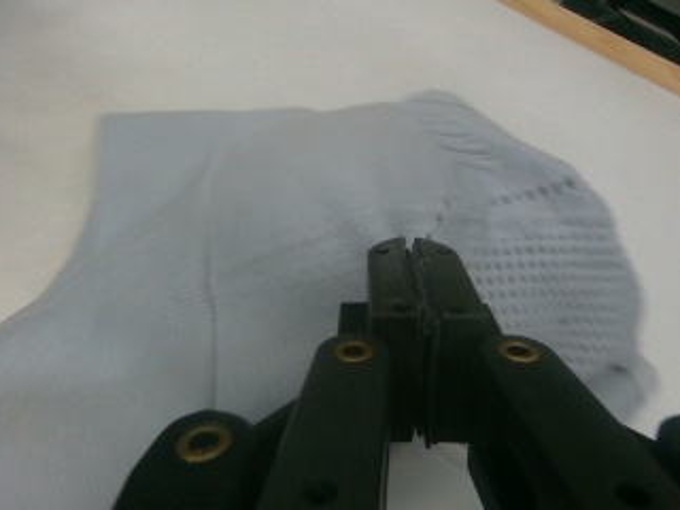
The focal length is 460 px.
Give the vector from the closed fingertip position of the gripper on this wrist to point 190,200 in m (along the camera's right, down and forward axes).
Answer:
(-0.078, -0.030, 0.089)

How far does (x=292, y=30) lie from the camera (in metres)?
0.30

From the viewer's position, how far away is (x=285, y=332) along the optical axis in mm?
163

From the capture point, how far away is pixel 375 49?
11.78 inches

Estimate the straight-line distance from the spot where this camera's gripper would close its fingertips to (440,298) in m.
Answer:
0.03

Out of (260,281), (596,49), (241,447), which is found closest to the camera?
(241,447)

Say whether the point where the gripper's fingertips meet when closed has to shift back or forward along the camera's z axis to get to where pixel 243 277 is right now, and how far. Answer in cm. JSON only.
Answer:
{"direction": "forward", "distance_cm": 6.0}

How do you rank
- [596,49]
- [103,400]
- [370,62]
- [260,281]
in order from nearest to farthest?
[103,400] < [260,281] < [370,62] < [596,49]

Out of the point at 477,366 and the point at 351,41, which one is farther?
the point at 351,41

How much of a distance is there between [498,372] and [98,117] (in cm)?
23.2

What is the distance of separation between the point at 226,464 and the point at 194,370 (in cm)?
11.7

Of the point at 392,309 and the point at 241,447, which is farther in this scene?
the point at 392,309

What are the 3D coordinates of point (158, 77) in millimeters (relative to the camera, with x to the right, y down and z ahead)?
(-98, -96, 253)

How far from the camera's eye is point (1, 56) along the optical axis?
0.24 meters

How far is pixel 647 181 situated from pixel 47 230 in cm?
31.8

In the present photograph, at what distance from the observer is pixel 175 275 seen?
0.18 meters

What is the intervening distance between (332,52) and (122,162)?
14.9 cm

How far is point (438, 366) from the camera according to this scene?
7.9cm

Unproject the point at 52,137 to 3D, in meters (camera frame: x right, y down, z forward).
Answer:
(-0.133, -0.055, 0.219)

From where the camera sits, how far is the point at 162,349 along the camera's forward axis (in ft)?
0.54

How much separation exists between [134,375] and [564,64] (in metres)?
0.34

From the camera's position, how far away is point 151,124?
9.02 inches

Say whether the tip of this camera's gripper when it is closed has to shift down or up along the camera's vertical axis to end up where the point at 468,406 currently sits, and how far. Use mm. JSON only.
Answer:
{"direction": "down", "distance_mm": 20}

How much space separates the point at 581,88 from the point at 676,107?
3.06 inches

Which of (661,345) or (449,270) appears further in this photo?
(661,345)

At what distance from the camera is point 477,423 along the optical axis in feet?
0.25

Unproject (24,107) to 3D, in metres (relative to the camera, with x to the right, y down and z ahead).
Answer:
(-0.150, -0.070, 0.226)
